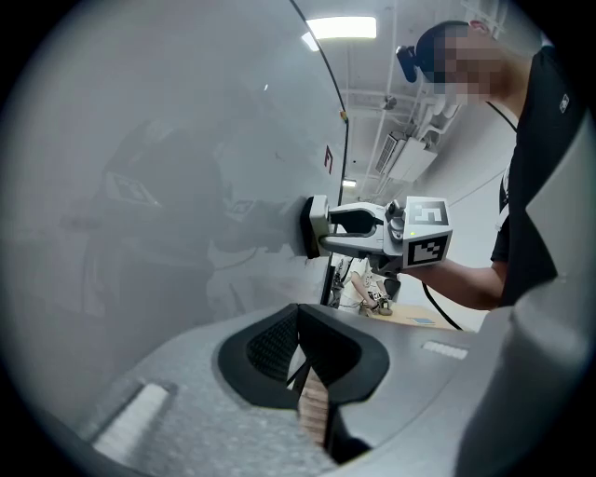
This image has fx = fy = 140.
the eraser @ (316, 225) camera range:
8 inches
the point at (264, 113)/the point at (306, 135) closer to camera:
the point at (264, 113)
more remote of the point at (226, 204) and the point at (271, 233):
the point at (271, 233)
the eraser @ (316, 225)–the point at (264, 113) distance:
6 inches
